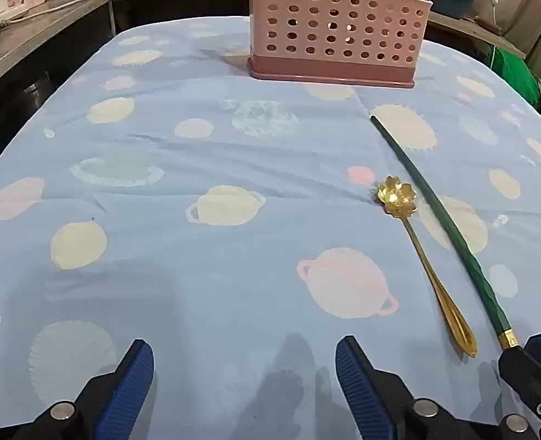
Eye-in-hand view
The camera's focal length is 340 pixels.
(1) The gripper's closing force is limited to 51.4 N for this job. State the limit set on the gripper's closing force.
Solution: 51.4 N
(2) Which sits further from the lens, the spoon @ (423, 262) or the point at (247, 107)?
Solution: point at (247, 107)
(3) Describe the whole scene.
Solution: A table is covered with a light blue cloth printed with pale spots and planet shapes. A gold spoon with a flower-shaped end lies beside a thin dark green stick on the right, and a pink container with holes stands at the far side. Parts of a dark gripper show along the bottom edge.
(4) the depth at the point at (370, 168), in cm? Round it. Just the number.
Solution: 23
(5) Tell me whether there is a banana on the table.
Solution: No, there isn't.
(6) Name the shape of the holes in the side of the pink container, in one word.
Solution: Round
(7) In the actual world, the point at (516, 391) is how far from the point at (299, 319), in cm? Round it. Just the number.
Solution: 12
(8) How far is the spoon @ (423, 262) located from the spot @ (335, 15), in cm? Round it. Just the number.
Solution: 24
